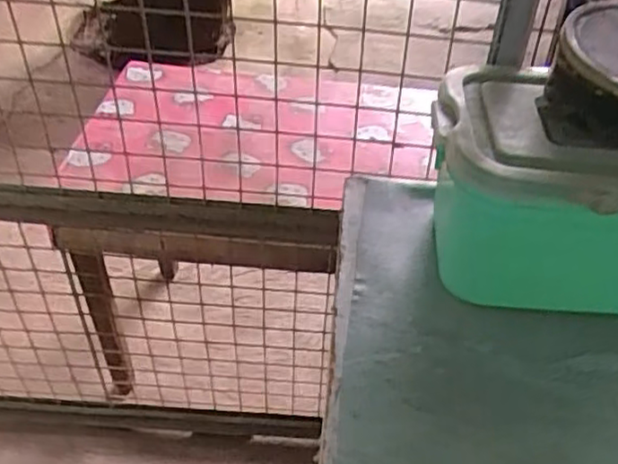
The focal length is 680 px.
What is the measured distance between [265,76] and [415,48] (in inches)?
29.38

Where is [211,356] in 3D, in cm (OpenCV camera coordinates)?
(-21.5, 27.6, 151.1)

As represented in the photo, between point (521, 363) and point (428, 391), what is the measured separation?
0.12 m

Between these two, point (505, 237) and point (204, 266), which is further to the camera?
point (204, 266)

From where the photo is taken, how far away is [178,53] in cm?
102.0

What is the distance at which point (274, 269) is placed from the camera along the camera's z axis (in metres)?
1.27

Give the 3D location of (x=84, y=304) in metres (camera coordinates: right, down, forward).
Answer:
(-0.458, 0.150, 1.422)

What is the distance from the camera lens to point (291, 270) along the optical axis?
1265 millimetres

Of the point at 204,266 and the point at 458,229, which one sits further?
the point at 204,266

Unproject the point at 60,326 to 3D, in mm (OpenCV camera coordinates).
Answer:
(-526, 201, 1477)

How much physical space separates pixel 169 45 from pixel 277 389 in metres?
0.88

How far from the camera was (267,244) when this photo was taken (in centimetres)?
120.9

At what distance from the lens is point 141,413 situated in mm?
1695

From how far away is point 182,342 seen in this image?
4.855 feet

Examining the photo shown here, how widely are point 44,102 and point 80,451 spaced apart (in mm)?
943

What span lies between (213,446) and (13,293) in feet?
2.00

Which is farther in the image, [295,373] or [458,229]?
[295,373]

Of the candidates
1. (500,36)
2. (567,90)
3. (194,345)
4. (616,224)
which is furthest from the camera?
(194,345)

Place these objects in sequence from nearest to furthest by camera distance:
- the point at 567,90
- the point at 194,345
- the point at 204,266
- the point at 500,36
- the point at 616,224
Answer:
the point at 616,224 → the point at 567,90 → the point at 500,36 → the point at 204,266 → the point at 194,345

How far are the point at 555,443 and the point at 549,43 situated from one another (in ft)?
1.87

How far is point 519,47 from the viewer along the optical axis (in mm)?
939

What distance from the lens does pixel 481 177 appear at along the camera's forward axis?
2.307 ft

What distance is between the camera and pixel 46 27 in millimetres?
965
